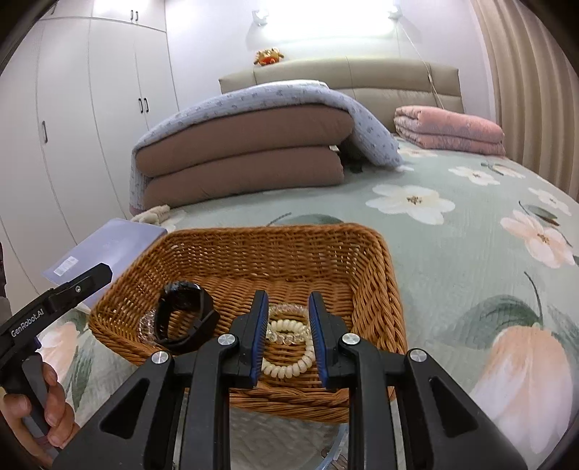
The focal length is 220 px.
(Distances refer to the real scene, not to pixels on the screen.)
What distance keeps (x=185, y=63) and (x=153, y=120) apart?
2.208ft

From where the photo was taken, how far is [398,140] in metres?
1.129

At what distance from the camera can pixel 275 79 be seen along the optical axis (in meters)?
1.270

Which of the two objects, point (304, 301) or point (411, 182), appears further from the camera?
point (411, 182)

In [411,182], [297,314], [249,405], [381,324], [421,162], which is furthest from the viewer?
[421,162]

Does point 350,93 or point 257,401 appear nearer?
point 257,401

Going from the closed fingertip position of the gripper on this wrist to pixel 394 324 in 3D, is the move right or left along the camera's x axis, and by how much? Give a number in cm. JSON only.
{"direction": "right", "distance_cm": 6.6}

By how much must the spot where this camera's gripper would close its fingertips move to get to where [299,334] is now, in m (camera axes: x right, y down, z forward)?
(0.008, 0.041, 0.043)

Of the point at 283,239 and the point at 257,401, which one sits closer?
the point at 257,401

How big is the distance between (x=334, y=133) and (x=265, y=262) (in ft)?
1.339

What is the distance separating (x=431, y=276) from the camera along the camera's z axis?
0.226 metres

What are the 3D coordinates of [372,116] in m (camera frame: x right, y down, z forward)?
(0.221, -0.330, 0.493)

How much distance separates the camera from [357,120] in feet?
1.600

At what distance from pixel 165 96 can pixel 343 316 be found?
208.9 centimetres

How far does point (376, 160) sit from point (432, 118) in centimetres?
62.6

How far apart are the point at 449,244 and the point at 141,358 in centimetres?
38.4

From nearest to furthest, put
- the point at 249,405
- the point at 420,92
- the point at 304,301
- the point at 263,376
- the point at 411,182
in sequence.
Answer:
1. the point at 249,405
2. the point at 263,376
3. the point at 304,301
4. the point at 411,182
5. the point at 420,92

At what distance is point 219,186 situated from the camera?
55.5 cm

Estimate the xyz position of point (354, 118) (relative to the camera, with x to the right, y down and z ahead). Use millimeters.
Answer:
(167, -311, 483)

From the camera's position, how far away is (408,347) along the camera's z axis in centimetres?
16.0

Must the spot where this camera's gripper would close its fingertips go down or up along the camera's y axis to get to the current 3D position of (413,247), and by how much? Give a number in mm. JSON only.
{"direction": "up", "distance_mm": 28}

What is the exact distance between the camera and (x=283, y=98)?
465 mm

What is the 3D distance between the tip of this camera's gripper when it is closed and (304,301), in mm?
96

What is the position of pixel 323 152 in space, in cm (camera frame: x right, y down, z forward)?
(8.8, -22.5, 52.7)

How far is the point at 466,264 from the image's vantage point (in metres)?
0.226

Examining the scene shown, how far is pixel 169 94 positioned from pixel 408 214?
2076 mm

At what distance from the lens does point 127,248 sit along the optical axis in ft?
1.199
